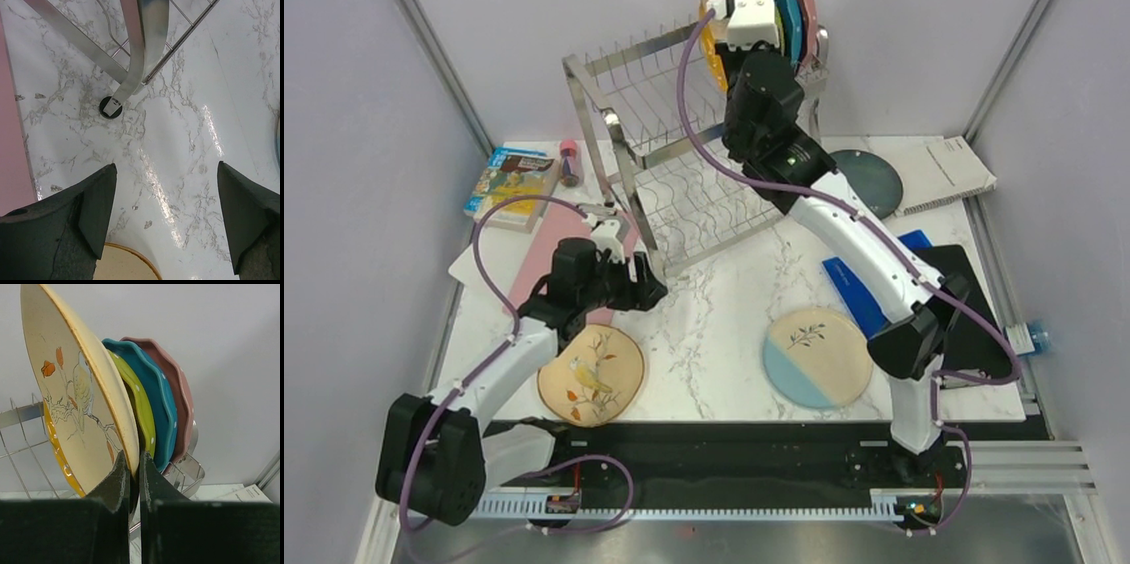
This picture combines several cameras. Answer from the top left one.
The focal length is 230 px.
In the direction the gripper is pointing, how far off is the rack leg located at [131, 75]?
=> 29 mm ahead.
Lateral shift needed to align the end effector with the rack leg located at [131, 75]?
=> Approximately 19 mm to the left.
